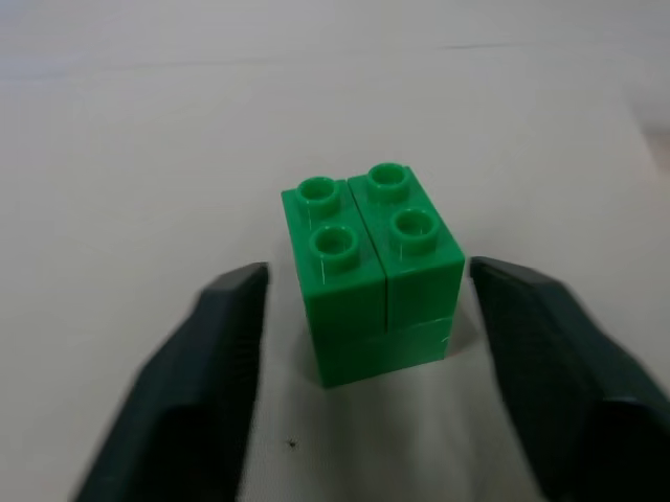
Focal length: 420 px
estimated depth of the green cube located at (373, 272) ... 0.085 m
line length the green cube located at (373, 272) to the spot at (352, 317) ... 0.011 m
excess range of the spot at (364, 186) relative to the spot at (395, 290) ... 0.021 m
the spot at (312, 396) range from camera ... 0.103 m
